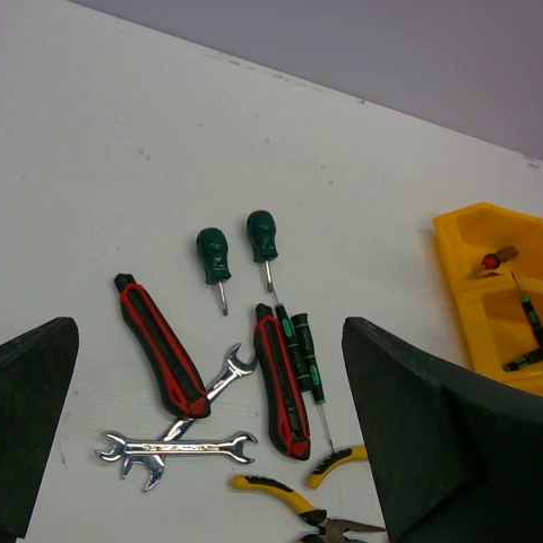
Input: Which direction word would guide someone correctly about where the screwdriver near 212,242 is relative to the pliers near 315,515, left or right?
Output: left
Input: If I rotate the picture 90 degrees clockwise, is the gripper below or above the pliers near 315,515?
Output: above
